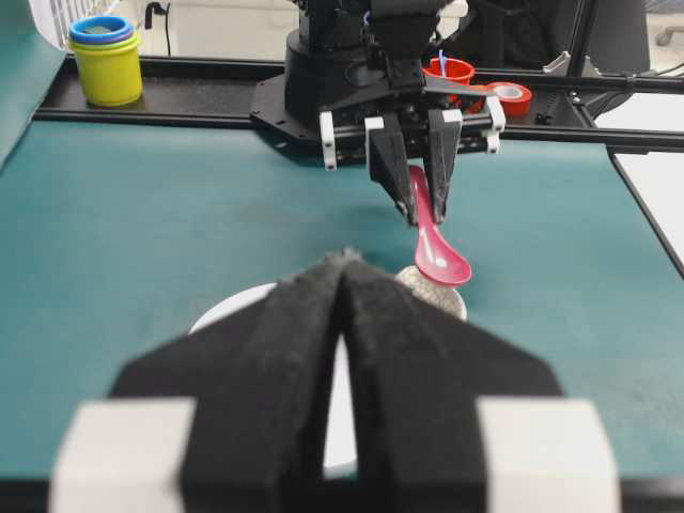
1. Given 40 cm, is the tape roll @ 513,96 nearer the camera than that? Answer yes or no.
No.
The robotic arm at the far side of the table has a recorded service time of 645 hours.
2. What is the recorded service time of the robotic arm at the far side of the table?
The recorded service time of the robotic arm is 645 hours.
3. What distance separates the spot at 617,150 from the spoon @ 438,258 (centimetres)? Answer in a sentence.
From the spot at 617,150 to the spoon @ 438,258 it is 40.4 cm.
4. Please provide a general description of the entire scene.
A robotic arm stands at the far side of a table with a teal surface and holds a pinkish-red spoon above a small, pale round object. A white, plate-like object is partly hidden by the dark gripper in the foreground. Nested colourful containers and a roll of red tape rest along the far edge of the table.
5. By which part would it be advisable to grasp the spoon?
By its handle.
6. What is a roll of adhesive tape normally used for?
It is normally used for sticking, sealing or binding things together.
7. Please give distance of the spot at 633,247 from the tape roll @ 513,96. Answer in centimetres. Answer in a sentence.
The direct distance between the spot at 633,247 and the tape roll @ 513,96 works out to 27.7 cm.
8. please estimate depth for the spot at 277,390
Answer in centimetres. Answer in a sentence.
The picture puts the spot at 277,390 at a depth of 6.7 cm.
